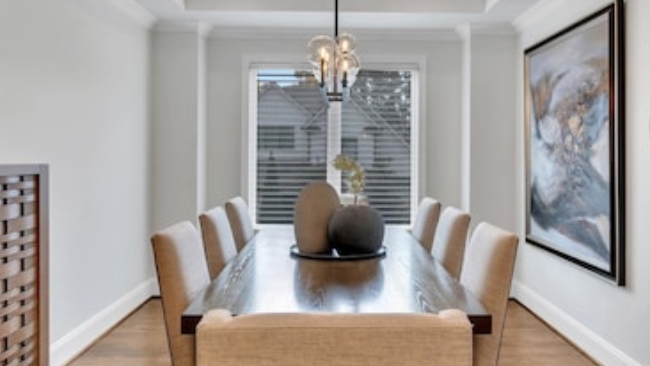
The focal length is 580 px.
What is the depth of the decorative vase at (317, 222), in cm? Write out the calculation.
Opposite edges: (323, 181), (308, 254)
True size ≈ 36.9 cm
Size in pixels = √((323 - 308)² + (254 - 181)²) = 75 px
Distance = focal length × true size / size in pixels = 580 × 36.9 / 75 = 285.4 cm
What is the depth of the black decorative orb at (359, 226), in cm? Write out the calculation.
Opposite edges: (328, 229), (384, 229)
True size ≈ 27.2 cm
Size in pixels = 384 - 328 = 56 px
Distance = focal length × true size / size in pixels = 580 × 27.2 / 56 = 281.7 cm
